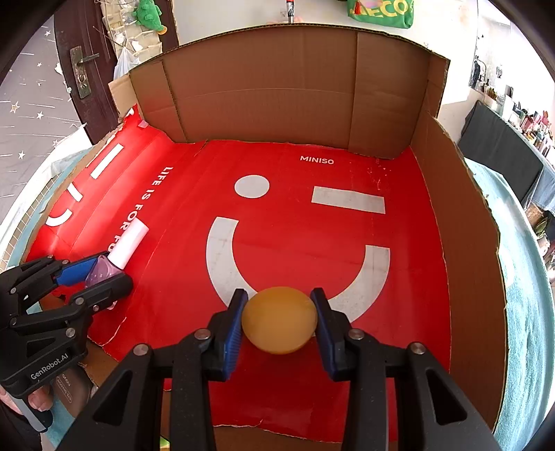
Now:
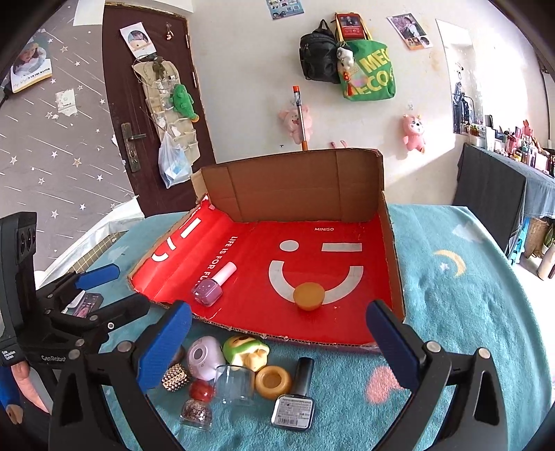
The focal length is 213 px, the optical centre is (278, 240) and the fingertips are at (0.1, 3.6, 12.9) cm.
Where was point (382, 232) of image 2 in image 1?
[426, 188]
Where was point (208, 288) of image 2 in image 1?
[93, 279]
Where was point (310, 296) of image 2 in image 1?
[285, 325]
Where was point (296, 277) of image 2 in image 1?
[257, 260]
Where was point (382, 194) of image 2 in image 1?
[432, 122]
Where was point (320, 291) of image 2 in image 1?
[307, 316]
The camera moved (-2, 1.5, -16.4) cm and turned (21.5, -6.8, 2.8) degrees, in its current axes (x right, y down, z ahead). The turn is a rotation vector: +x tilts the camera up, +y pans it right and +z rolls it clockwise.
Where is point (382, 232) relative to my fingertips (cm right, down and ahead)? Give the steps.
Same point in image 1: (426, 188)
Lens distortion: too large to triangulate
Estimated depth ≈ 29.8 cm
Right of the camera ≈ 16.0 cm
Down from the camera ≈ -1.2 cm
From the fingertips = (right, down, depth) − fingertips = (16.0, -1.2, 29.8) − (0.1, 3.6, 12.9) = (15.9, -4.8, 16.9) cm
Would the fingertips close on that exact spot? no
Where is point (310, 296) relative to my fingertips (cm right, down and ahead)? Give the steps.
Same point in image 1: (285, 325)
Lens distortion: small
Corrected for the turn = (285, 325) rotated by (-21.5, 6.8, -2.8) degrees = (324, 441)
Disparity in y = 441 − 296 = 145 px
Pixels from centre = 441 − 240 = 201 px
Depth = (focal length × move down − pixels from centre × move ahead) / disparity = (213 × 1.5 − 201 × (-16.4)) / 145 = (319.5 − (-3296.4)) / 145 = 3615.9 / 145 = 24.9 cm
Right of the camera ≈ 3.9 cm
Down from the camera ≈ 6.7 cm
From the fingertips = (right, down, depth) − fingertips = (3.9, 6.7, 24.9) − (0.1, 3.6, 12.9) = (3.8, 3.1, 12.0) cm
Would the fingertips close on that exact spot? no
